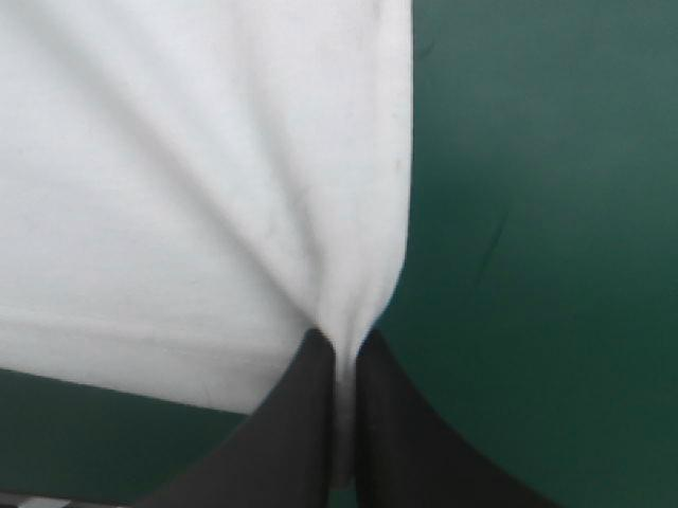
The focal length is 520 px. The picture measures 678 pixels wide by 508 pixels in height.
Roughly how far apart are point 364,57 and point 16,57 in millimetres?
116

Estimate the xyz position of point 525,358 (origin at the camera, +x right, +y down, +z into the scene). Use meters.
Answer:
(0.071, 0.049, 0.199)

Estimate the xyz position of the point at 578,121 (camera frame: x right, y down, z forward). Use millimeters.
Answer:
(81, -36, 177)

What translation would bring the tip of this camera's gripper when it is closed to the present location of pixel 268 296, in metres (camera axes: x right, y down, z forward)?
(-0.027, -0.007, 0.069)

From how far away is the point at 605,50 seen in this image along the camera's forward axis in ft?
0.562

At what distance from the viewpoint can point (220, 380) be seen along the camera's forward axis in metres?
0.204

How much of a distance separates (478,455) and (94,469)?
21.0cm

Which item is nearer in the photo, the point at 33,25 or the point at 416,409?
the point at 416,409

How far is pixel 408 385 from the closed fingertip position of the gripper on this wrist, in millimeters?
32

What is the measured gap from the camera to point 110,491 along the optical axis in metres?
0.229

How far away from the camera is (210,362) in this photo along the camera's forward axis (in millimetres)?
202

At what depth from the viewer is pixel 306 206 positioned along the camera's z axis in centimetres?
18.0

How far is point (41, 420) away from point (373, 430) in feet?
0.648

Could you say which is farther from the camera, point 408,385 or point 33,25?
point 33,25

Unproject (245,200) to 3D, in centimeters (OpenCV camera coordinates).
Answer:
(-3.2, -1.0, 18.2)

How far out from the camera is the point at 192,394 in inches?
8.20

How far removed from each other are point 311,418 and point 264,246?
108mm

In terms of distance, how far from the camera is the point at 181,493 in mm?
61

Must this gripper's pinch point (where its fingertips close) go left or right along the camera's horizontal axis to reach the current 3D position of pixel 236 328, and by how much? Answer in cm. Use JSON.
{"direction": "left", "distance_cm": 3.9}

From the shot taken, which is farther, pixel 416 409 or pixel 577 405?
pixel 577 405

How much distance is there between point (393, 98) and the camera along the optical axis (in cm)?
17.2

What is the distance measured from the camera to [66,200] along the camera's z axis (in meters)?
0.188

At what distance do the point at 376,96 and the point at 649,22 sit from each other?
90 mm

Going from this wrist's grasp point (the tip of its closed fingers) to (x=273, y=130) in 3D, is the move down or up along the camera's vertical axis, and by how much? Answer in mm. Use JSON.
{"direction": "up", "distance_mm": 65}

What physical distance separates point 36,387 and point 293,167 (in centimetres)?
14.3
